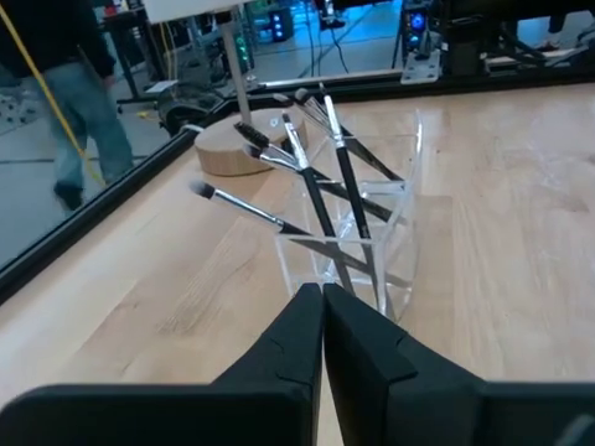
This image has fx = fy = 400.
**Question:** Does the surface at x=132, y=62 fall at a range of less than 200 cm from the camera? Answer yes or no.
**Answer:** No.

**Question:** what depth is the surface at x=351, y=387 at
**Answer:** 7.6 cm.

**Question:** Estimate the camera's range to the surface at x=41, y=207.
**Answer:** 259.4 cm.

